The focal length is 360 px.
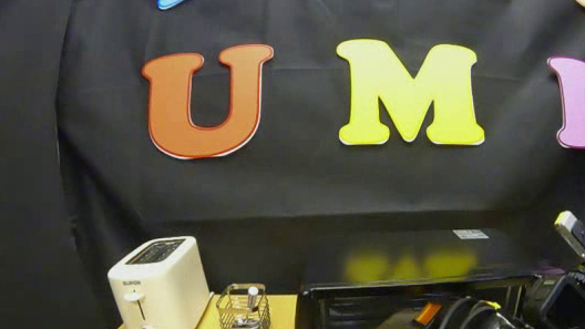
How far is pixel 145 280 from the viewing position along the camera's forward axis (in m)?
0.47

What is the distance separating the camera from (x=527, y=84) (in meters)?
0.70

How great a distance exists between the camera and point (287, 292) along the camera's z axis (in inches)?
28.37

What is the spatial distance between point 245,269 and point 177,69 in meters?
0.53

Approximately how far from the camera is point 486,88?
711mm

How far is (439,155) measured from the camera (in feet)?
2.32

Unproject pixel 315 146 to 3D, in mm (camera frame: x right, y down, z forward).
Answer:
(45, -42, 730)

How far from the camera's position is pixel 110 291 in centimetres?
76.4

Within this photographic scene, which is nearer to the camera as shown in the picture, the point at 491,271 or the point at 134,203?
the point at 491,271

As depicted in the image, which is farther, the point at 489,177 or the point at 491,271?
the point at 489,177

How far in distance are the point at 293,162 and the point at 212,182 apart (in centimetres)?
17.7

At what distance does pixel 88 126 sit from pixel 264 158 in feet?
1.50

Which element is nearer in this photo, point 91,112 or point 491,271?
point 491,271

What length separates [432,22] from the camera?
28.56 inches

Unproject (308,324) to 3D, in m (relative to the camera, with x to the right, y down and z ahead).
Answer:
(0.012, 0.182, 0.324)

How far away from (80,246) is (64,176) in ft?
0.64

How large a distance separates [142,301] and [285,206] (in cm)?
35.9

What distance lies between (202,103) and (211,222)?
29.2 cm

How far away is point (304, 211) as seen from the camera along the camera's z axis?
2.363 feet

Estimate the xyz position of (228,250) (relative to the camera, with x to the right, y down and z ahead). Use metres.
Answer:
(-0.141, 0.204, 0.731)

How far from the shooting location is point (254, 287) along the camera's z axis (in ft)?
1.65
